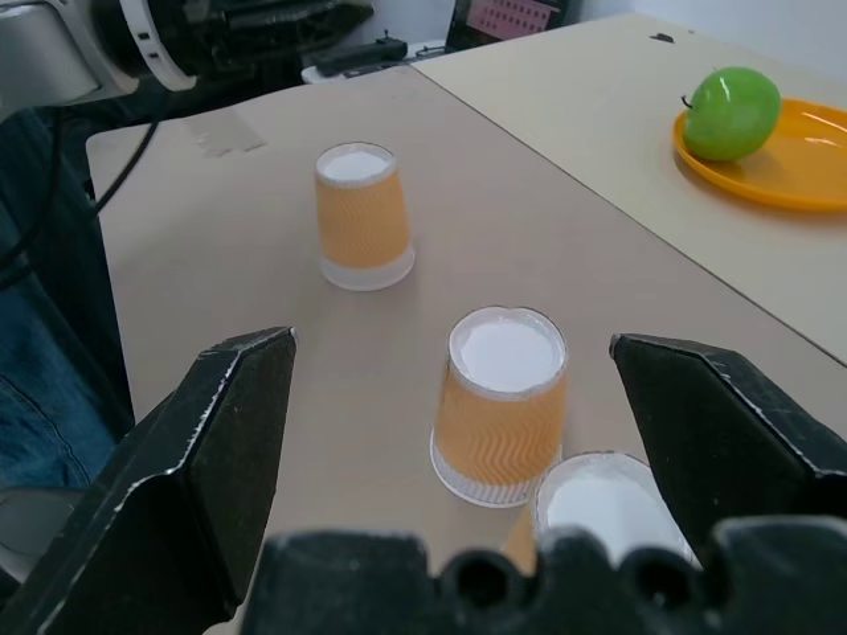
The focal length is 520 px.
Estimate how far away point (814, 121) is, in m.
0.508
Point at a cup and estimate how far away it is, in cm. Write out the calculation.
Location: (363, 218)
Edge pixels: (360, 144), (369, 290)
Apparent size = sqrt((369 - 360)**2 + (290 - 144)**2) = 146 px
True size ~ 10.3 cm
Depth = focal length * true size / apparent size = 520 * 10.3 / 146 = 36.7 cm
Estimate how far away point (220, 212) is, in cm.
46.6
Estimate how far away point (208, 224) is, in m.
0.452
